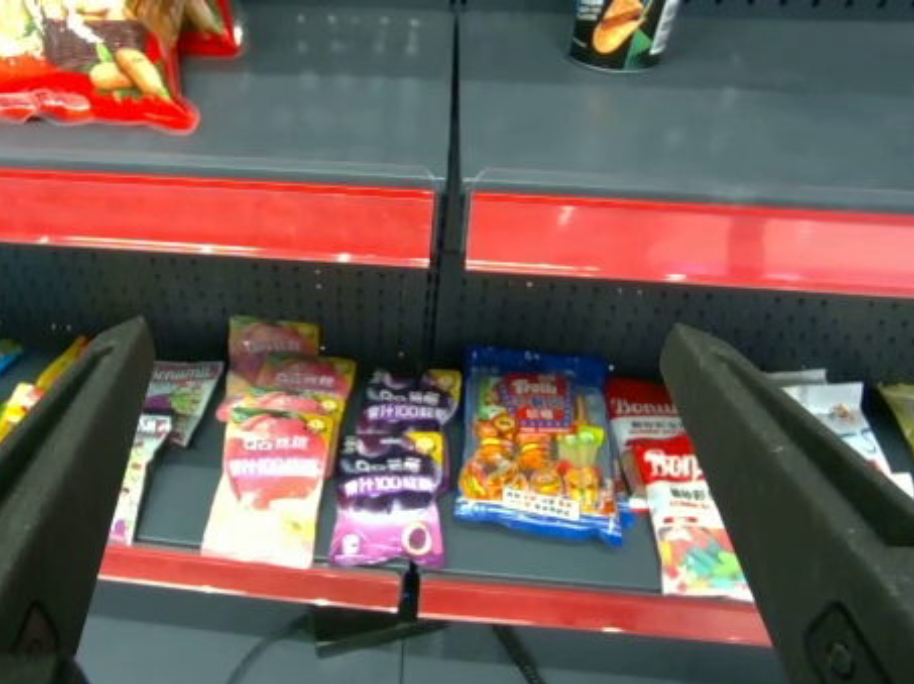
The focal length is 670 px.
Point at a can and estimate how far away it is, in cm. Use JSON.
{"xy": [630, 47], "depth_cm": 44.0}
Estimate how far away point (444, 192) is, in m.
0.347
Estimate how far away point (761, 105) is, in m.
0.417
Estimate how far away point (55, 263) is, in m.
0.786
